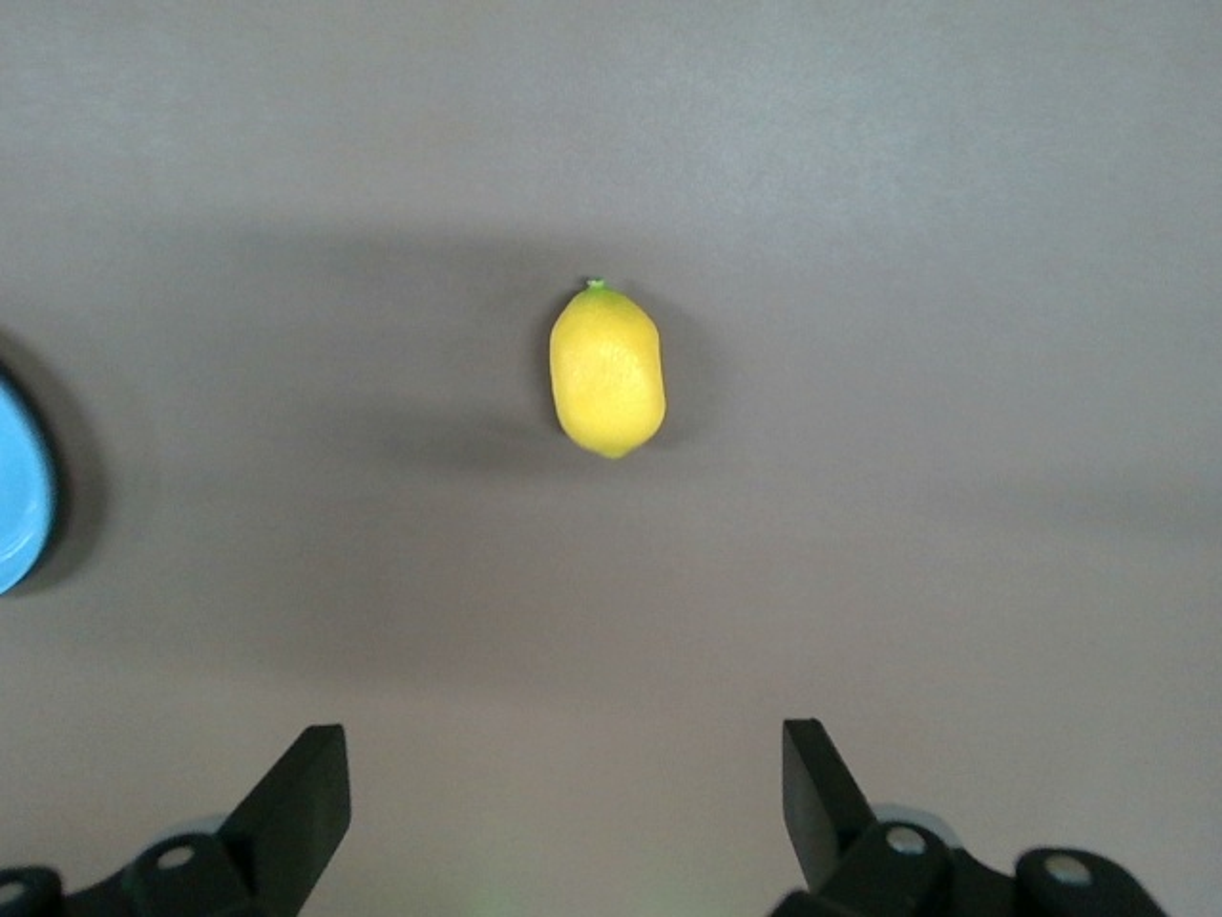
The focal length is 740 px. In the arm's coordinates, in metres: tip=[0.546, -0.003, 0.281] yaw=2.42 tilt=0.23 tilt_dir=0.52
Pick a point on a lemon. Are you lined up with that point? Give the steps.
Lemon: pixel (608, 392)
Going straight down, the gripper lands at: (623, 433)
Offset right in the picture: about -0.006 m
Offset up in the picture: about 0.022 m
Picture right, in the arm's axes = (cos(yaw), sin(yaw)) = (cos(2.42), sin(2.42)) = (-0.751, 0.661)
Picture up, in the arm's axes = (-sin(yaw), cos(yaw)) = (-0.661, -0.751)
Move = offset right * picture right + offset up * picture up = -0.006 * (-0.751, 0.661) + 0.022 * (-0.661, -0.751) = (-0.010, -0.020) m
Target = tip + move = (0.546, -0.003) + (-0.010, -0.020) = (0.536, -0.023) m
Distance to move = sqrt((-0.010)^2 + (-0.020)^2) = 0.022 m
Lined up (within 0.02 m)? 0.022 >= 0.02, so no
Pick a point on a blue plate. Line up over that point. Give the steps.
Blue plate: pixel (27, 476)
Going straight down, the gripper lands at: (623, 433)
Offset right in the picture: about -0.364 m
Offset up in the picture: about -0.041 m
Picture right, in the arm's axes = (cos(yaw), sin(yaw)) = (cos(2.42), sin(2.42)) = (-0.751, 0.661)
Picture up, in the arm's axes = (-sin(yaw), cos(yaw)) = (-0.661, -0.751)
Move = offset right * picture right + offset up * picture up = -0.364 * (-0.751, 0.661) + (-0.041) * (-0.661, -0.751) = (0.300, -0.210) m
Target = tip + move = (0.546, -0.003) + (0.300, -0.210) = (0.846, -0.213) m
Distance to move = sqrt(0.300^2 + (-0.210)^2) = 0.366 m
Lined up already (within 0.02 m)? 0.366 >= 0.02, so no
